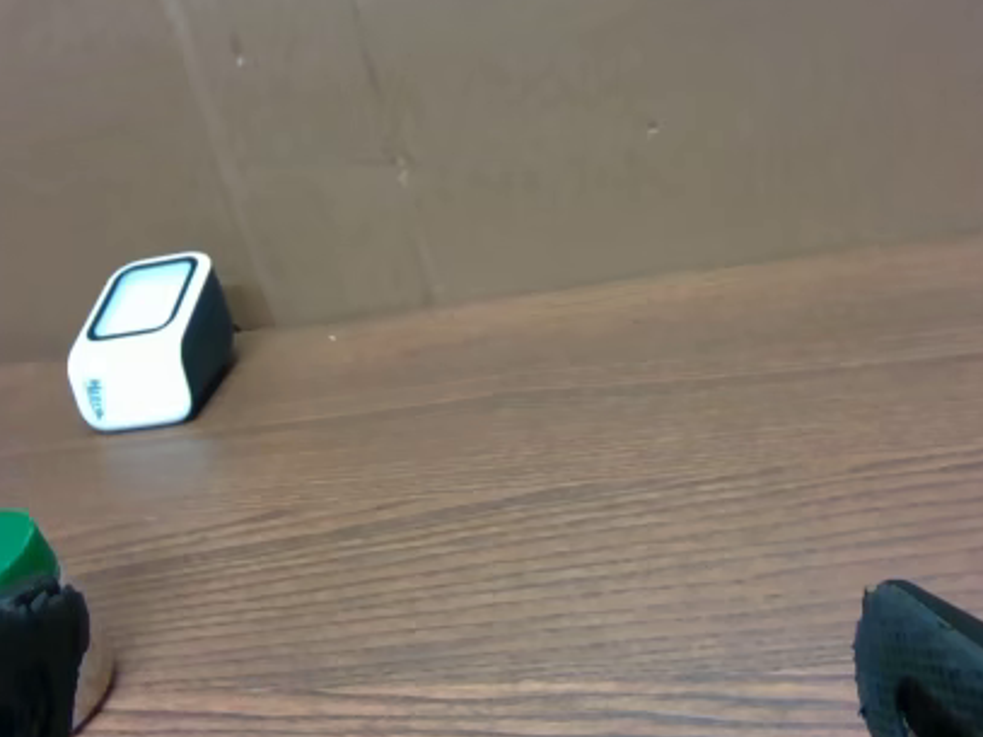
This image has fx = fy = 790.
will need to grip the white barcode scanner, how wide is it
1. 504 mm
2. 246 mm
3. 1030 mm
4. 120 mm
4
